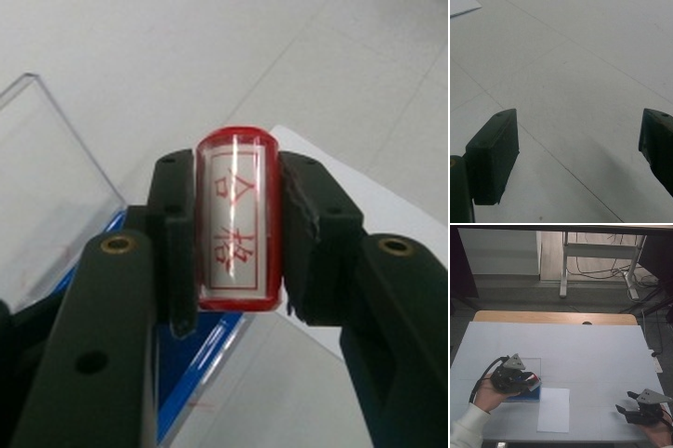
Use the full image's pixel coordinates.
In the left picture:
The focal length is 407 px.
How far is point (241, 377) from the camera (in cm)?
20.1
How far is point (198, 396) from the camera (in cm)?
19.7
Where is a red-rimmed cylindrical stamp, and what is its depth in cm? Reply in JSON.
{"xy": [237, 225], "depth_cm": 10.2}
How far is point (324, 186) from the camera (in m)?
0.095
